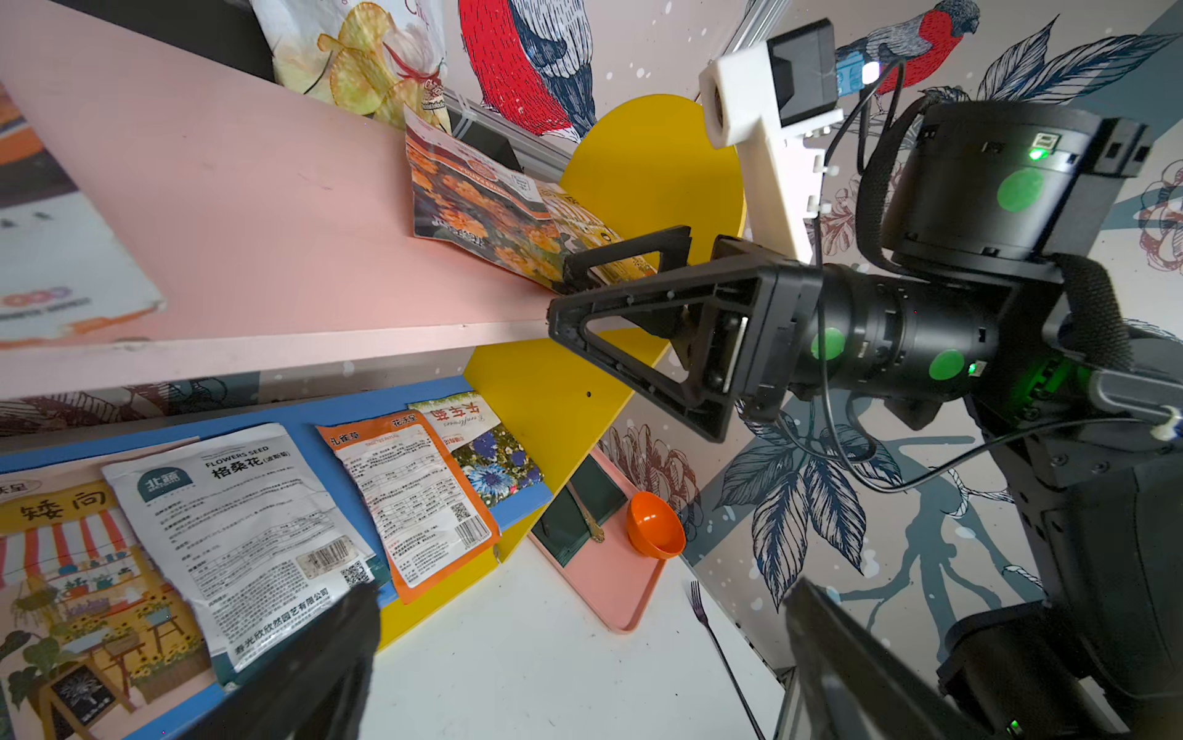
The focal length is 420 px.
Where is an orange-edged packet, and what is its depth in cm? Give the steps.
Position in the image: (416, 500)
Edge pixels: (379, 418), (454, 572)
Apparent size = √((454 - 379)² + (572 - 418)²) = 171 px
True size ≈ 16.7 cm
Depth = focal length × true size / apparent size = 420 × 16.7 / 171 = 41.0 cm
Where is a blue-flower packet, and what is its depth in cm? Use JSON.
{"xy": [493, 455], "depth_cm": 48.7}
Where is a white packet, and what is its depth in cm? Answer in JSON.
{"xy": [244, 532], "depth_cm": 29.2}
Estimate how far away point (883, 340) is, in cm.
18.6
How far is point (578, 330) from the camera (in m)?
0.165
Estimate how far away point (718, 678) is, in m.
0.620
